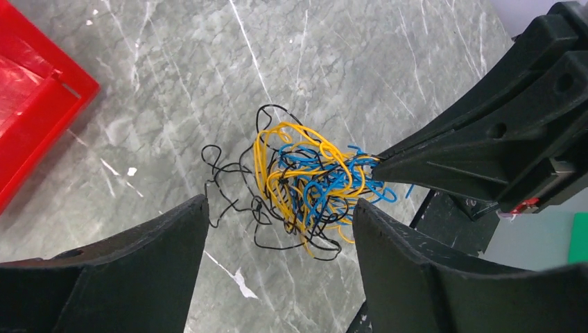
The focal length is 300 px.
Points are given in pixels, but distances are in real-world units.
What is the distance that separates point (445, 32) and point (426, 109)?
137 millimetres

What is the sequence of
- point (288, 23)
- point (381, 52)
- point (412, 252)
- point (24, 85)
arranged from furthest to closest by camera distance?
point (381, 52) → point (288, 23) → point (24, 85) → point (412, 252)

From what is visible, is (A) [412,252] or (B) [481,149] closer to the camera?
(A) [412,252]

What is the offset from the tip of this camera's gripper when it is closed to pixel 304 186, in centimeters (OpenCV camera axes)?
(1.4, -0.5, 5.6)

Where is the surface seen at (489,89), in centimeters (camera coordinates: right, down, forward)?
(10.7, -4.3, 16.2)

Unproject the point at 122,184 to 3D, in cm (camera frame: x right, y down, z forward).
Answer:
(-13.3, 1.2, 23.2)

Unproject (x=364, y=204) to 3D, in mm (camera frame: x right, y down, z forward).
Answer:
(31, 16, 131)

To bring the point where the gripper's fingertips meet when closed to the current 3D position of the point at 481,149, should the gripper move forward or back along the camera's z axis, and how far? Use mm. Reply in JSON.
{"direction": "forward", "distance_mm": 23}

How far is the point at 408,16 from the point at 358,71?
134 millimetres

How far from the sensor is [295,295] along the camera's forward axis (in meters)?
0.286

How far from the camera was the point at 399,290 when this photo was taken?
0.085 meters

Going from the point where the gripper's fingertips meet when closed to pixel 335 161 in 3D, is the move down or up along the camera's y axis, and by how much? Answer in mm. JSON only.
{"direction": "up", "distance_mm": 22}

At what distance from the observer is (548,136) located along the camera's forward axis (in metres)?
0.146

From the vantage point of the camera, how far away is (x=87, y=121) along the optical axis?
0.226 metres

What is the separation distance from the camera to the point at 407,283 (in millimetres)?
79

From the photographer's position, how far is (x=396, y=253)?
0.087 meters

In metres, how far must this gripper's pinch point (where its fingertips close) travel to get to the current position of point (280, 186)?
0.064

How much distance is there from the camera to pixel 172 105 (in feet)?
0.836

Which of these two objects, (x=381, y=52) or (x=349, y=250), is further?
(x=381, y=52)

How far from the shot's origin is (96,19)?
0.775 ft

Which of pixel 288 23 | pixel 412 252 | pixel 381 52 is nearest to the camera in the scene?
pixel 412 252

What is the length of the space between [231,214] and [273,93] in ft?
0.411

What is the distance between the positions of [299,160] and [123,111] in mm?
149

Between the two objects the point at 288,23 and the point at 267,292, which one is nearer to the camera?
the point at 267,292

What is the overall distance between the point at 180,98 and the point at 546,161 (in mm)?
259

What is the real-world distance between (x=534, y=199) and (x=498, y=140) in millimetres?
53

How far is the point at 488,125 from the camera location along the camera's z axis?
156 millimetres
